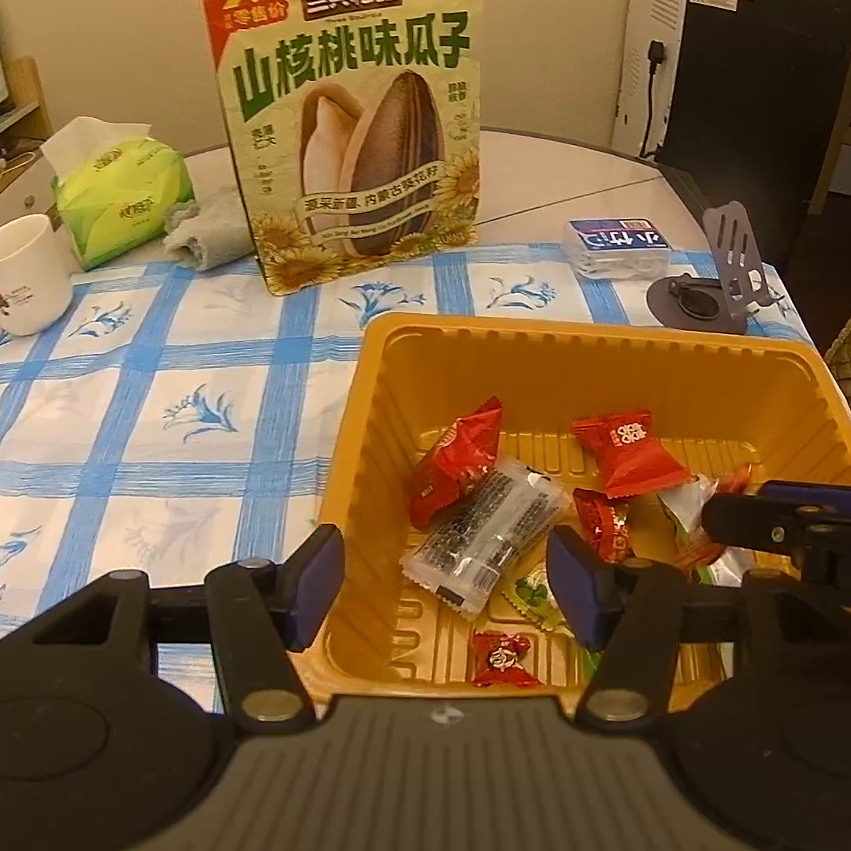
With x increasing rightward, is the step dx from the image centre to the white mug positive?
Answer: no
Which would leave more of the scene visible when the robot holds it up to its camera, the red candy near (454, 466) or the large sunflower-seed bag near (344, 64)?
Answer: the red candy
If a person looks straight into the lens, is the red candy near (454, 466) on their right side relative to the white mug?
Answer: no
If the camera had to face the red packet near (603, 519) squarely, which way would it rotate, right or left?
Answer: right
